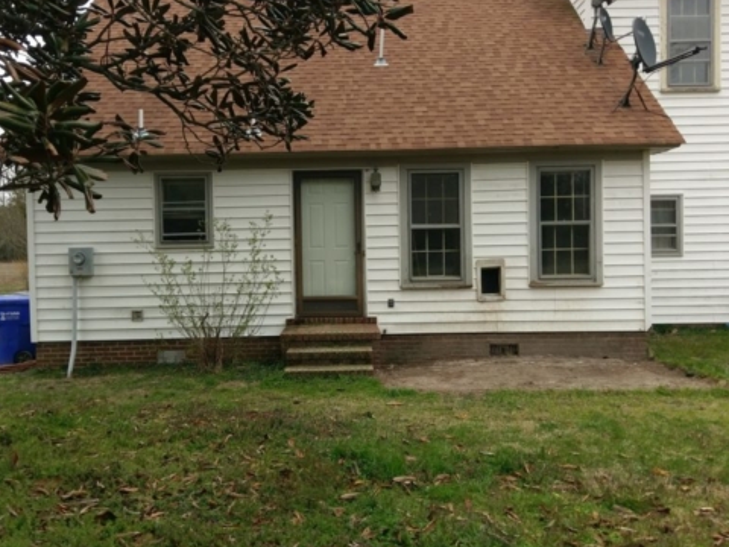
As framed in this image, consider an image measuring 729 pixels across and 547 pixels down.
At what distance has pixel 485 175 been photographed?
9.60 meters

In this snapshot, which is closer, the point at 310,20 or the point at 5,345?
the point at 310,20

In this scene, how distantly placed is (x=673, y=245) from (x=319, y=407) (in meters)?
7.58

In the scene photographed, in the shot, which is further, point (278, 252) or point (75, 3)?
point (278, 252)

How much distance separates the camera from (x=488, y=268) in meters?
9.61

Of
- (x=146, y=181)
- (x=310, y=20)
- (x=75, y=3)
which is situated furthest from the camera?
(x=146, y=181)

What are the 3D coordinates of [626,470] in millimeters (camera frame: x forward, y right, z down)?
(5047, 1840, 1383)

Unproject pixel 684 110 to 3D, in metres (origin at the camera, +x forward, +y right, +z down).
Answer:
(11.62, 5.19, -2.65)

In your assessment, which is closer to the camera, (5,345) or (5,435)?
(5,435)

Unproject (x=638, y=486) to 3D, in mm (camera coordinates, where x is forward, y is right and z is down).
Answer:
(4721, 1800, 1403)

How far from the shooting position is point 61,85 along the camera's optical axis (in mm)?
2574

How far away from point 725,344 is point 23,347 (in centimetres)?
997

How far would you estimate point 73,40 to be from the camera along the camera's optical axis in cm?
391

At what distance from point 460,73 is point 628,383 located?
5102 millimetres

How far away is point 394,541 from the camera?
3942 mm

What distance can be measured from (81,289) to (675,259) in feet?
30.1

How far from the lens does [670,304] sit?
1171cm

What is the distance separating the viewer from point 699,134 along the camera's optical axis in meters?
11.6

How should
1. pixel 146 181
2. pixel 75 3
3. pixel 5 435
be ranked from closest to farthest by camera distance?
pixel 75 3, pixel 5 435, pixel 146 181

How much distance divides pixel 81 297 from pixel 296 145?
359 centimetres

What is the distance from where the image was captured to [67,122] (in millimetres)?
2628

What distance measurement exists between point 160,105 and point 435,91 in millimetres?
3968

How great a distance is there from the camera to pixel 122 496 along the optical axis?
4589 millimetres
